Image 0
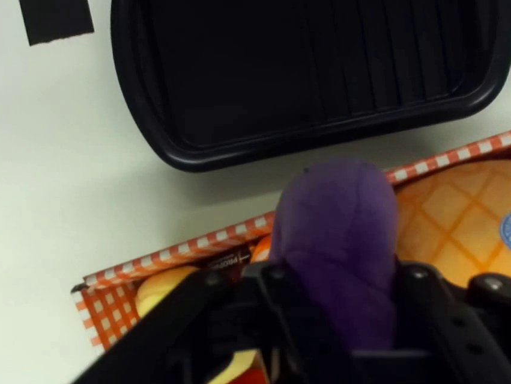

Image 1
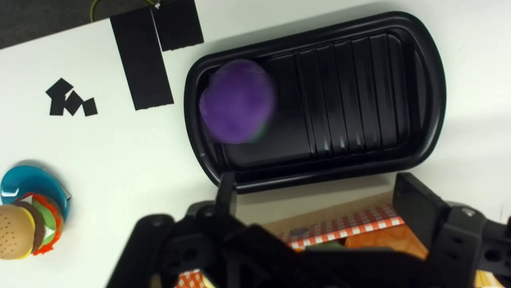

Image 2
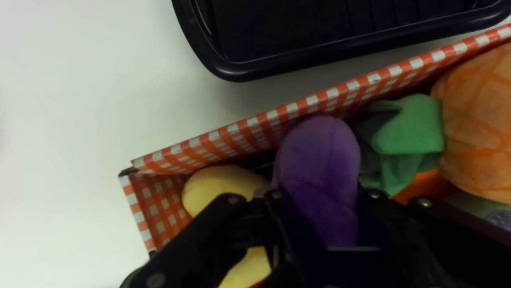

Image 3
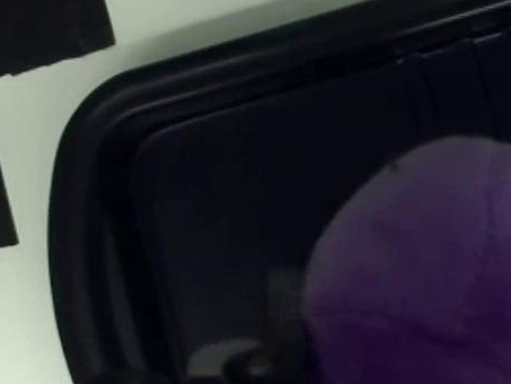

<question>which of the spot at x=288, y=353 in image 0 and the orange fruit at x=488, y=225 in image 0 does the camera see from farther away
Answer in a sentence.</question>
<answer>Of the spot at x=288, y=353 in image 0 and the orange fruit at x=488, y=225 in image 0, the one sitting further away is the orange fruit at x=488, y=225 in image 0.</answer>
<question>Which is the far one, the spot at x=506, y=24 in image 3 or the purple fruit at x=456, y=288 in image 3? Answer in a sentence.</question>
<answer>Given the spot at x=506, y=24 in image 3 and the purple fruit at x=456, y=288 in image 3, the farther one from the lens is the spot at x=506, y=24 in image 3.</answer>
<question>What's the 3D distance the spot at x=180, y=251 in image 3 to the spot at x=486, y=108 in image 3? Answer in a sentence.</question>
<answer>The direct distance between the spot at x=180, y=251 in image 3 and the spot at x=486, y=108 in image 3 works out to 0.11 m.</answer>
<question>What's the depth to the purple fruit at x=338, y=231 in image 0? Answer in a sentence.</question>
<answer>The z-distance from the camera to the purple fruit at x=338, y=231 in image 0 is 0.14 m.</answer>
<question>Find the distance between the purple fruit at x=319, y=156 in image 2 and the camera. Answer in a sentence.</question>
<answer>The photo places the purple fruit at x=319, y=156 in image 2 at a depth of 0.14 m.</answer>
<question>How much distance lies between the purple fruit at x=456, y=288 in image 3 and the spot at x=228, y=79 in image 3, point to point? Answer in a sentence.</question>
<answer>The distance separating the purple fruit at x=456, y=288 in image 3 and the spot at x=228, y=79 in image 3 is roughly 0.14 m.</answer>
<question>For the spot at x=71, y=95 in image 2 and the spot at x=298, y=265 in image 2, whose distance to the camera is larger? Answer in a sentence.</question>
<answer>Given the spot at x=71, y=95 in image 2 and the spot at x=298, y=265 in image 2, the farther one from the lens is the spot at x=71, y=95 in image 2.</answer>
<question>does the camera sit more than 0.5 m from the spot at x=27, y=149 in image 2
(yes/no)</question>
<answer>no</answer>
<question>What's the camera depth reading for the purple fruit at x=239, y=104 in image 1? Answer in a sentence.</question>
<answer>The z-distance from the camera to the purple fruit at x=239, y=104 in image 1 is 0.26 m.</answer>
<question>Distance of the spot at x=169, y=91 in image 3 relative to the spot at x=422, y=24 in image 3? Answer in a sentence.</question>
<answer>The estimated distance from the spot at x=169, y=91 in image 3 to the spot at x=422, y=24 in image 3 is 0.08 m.</answer>
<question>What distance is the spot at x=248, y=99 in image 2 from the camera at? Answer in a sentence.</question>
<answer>The distance from the camera to the spot at x=248, y=99 in image 2 is 0.25 m.</answer>
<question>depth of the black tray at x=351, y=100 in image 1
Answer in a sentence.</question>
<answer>The camera sees the black tray at x=351, y=100 in image 1 at a depth of 0.31 m.</answer>
